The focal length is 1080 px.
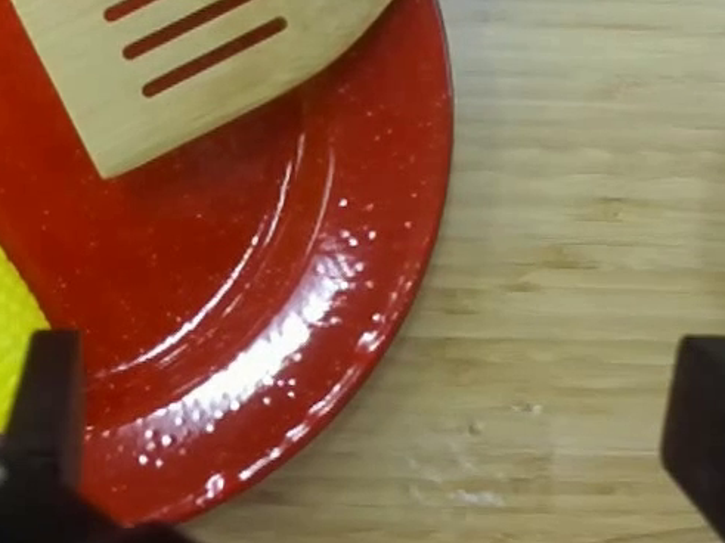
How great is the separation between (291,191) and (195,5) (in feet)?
0.22

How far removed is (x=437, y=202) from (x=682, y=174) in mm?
88

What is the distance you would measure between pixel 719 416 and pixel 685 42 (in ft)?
0.75

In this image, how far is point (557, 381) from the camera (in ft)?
1.20

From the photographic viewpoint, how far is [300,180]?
1.098 feet

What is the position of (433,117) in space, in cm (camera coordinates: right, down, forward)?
(2.0, -4.5, 32.5)

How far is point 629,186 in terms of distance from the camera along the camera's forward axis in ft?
1.19

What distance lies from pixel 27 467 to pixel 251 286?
0.730ft

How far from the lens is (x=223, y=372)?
0.33 m

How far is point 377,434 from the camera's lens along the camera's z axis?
0.35m

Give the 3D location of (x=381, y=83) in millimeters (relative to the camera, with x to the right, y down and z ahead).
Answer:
(5, -56, 325)

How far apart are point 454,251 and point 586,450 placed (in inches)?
3.11

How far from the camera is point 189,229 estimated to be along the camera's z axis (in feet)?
1.09

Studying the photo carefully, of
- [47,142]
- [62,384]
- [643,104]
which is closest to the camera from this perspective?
[62,384]

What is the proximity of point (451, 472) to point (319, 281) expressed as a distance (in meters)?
0.08

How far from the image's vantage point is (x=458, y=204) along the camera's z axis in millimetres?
352

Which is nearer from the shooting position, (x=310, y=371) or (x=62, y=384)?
(x=62, y=384)

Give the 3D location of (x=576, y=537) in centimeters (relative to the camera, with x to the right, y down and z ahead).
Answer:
(6.8, 8.7, 37.2)

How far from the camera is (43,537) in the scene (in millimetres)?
101

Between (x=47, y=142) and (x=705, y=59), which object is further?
(x=705, y=59)

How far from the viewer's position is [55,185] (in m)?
0.32

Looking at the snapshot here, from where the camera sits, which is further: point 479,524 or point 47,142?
point 479,524

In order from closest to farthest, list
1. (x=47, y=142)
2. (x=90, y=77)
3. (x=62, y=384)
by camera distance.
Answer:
(x=62, y=384)
(x=90, y=77)
(x=47, y=142)
